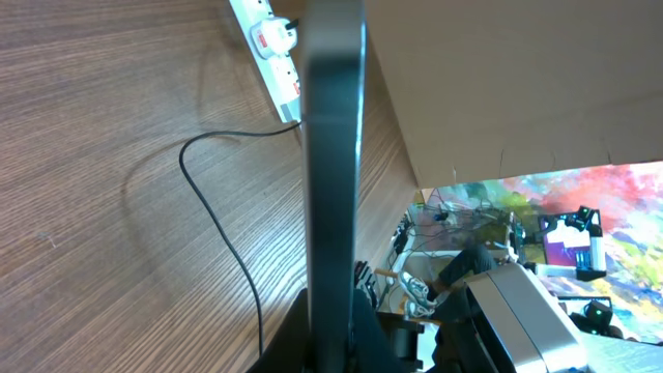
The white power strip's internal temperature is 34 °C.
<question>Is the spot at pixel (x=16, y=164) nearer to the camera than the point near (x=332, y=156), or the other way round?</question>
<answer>The point near (x=332, y=156)</answer>
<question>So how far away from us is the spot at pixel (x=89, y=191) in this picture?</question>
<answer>Approx. 0.316 metres</answer>
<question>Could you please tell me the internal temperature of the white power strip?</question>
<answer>34 °C</answer>
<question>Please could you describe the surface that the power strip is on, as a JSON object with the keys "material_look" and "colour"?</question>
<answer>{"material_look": "wood grain", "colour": "brown"}</answer>
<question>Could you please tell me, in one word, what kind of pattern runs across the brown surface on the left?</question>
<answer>woodgrain</answer>
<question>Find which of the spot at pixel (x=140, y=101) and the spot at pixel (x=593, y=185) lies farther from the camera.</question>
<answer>The spot at pixel (x=593, y=185)</answer>
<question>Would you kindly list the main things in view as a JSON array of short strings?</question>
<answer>["white power strip", "white plug", "black cable", "brown wood-grain surface", "cardboard-coloured panel", "colourful wall", "person's leg and shoe"]</answer>
